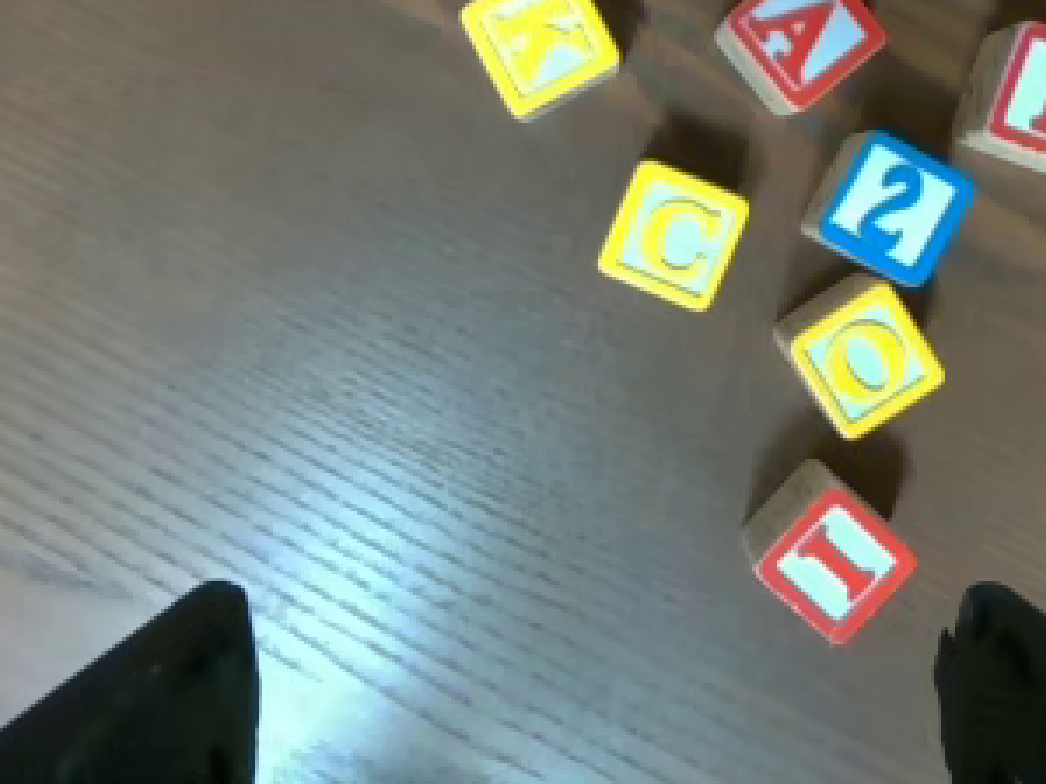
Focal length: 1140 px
Operator: Teleop here, how wide is the blue-lettered cube seen at (x=886, y=208) so I can set the jaws?
A. 3.4 cm
B. 7.1 cm
Robot: A
Operator: what is distance between the blue-lettered cube seen at (x=886, y=208) and the yellow block seen at (x=536, y=33)
A. 53.9 cm
B. 16.9 cm
C. 30.2 cm
D. 9.5 cm
Robot: D
